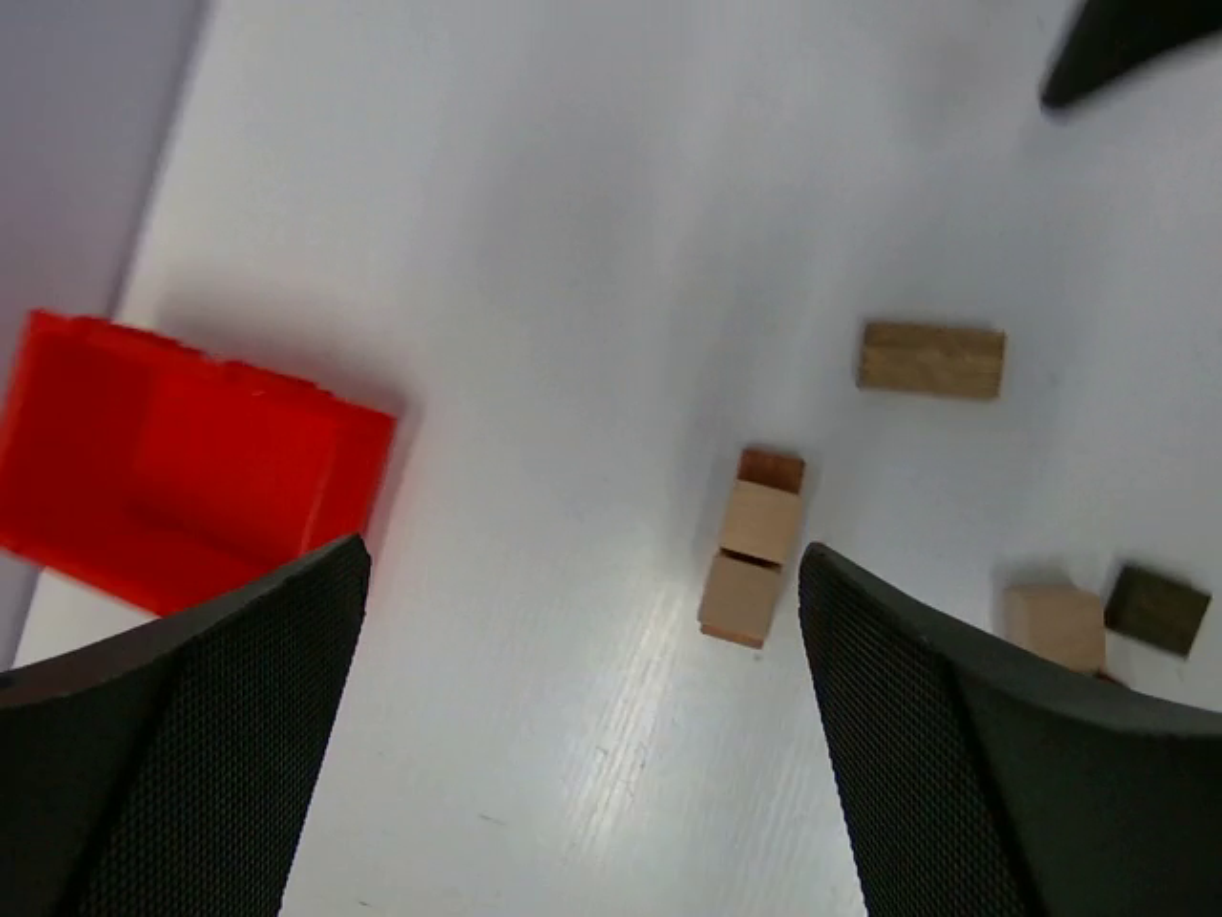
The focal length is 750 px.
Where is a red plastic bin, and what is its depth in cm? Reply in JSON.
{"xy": [167, 472], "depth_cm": 43.0}
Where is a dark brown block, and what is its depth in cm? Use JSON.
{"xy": [1156, 610], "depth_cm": 30.8}
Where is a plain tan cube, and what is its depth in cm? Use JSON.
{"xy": [1054, 621], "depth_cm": 30.3}
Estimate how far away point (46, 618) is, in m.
0.448
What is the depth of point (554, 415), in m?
0.385
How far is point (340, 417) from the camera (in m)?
0.360
